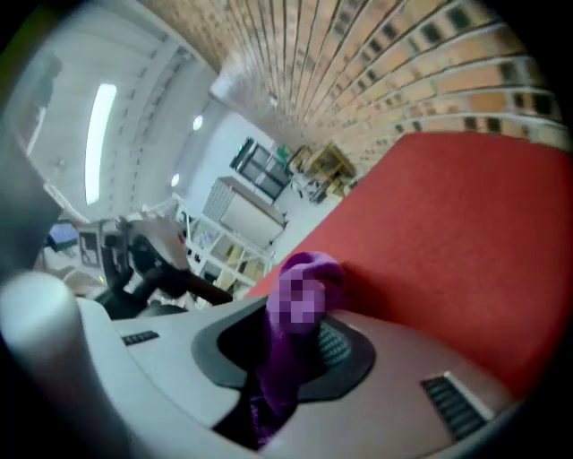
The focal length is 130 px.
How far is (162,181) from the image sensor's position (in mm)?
3471

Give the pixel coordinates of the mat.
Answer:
[448,234]

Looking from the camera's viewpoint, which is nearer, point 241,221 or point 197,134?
point 241,221

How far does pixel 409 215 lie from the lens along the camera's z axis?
12.8 centimetres

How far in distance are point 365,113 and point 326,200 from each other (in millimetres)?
1614

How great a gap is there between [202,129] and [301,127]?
4731mm

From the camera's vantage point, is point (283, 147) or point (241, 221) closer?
point (241, 221)

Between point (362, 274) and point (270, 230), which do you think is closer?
point (362, 274)

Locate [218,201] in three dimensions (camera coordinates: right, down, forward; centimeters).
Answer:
(-140.1, -55.0, 268.0)

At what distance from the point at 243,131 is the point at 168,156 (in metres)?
2.706

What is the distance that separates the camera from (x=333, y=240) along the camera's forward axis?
0.228 meters

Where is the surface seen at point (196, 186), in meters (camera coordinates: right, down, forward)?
(-3.519, -1.640, 4.708)

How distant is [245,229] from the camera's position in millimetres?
2987

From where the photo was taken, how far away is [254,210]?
2.803 meters

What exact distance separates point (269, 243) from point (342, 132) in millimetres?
2603

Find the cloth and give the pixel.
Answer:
(308, 268)

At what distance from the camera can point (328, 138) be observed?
3.810 feet

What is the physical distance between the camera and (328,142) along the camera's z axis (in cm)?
127.7

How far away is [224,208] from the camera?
9.019 ft
